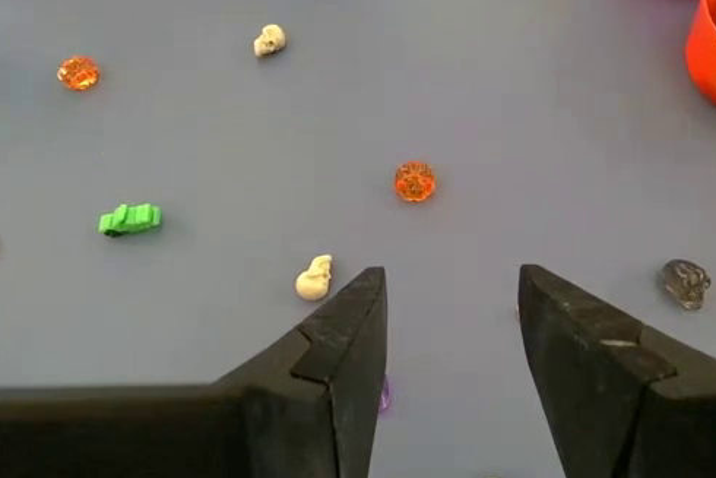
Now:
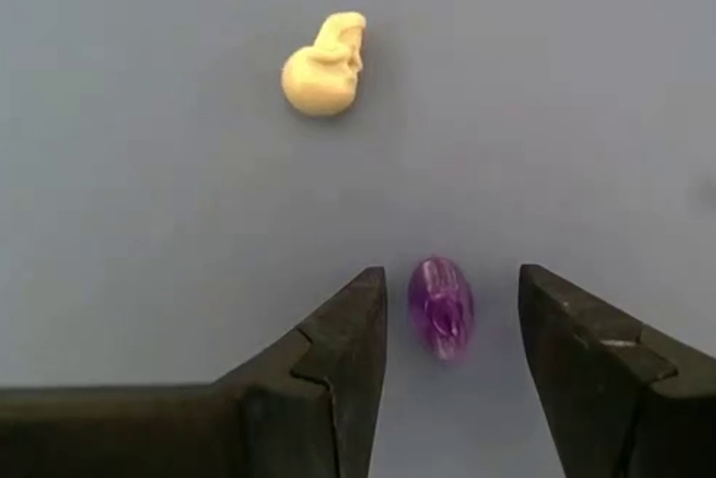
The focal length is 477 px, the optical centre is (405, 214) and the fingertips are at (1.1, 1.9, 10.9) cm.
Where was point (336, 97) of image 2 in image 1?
[318, 290]
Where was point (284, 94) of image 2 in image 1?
[297, 292]
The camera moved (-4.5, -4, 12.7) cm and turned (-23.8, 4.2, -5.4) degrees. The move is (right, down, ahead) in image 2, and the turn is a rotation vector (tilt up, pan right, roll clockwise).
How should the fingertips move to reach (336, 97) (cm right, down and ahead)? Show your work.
Same point in image 1: (318, 290)
Lens distortion: small
With the camera's turn undone = (318, 290) rotated by (23.8, -4.2, 5.4) degrees = (281, 77)
Parallax in x = 281 − 336 = -55 px
Pixels from centre = 281 − 405 = -124 px
Depth = (focal length × move right − pixels from centre × move ahead) / parallax = (477 × (-4.5) − (-124) × 12.7) / (-55) = (-2146.5 − (-1574.8)) / (-55) = -571.7 / (-55) = 10.4 cm
Right of the camera = (x − centre x) × depth / focal length = (336 − 405) × 10.4 / 477 = -1.5 cm
Down from the camera = (y − centre y) × depth / focal length = (97 − 214) × 10.4 / 477 = -2.6 cm
From the fingertips = (right, down, depth) − fingertips = (-1.5, -2.6, 10.4) − (1.1, 1.9, 10.9) = (-2.6, -4.5, -0.5) cm
Between the fingers? no
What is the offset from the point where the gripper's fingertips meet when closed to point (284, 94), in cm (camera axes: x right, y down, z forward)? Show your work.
Same point in image 1: (297, 292)
Lens distortion: small, but there's too little parallax to triangulate reliably
Depth ≈ 11.0 cm
Right of the camera = (x − centre x) × depth / focal length = (284 − 405) × 11.0 / 477 = -2.8 cm
Down from the camera = (y − centre y) × depth / focal length = (94 − 214) × 11.0 / 477 = -2.8 cm
From the fingertips = (right, down, depth) − fingertips = (-2.8, -2.8, 11.0) − (1.1, 1.9, 10.9) = (-3.9, -4.7, 0.1) cm
Between the fingers? no
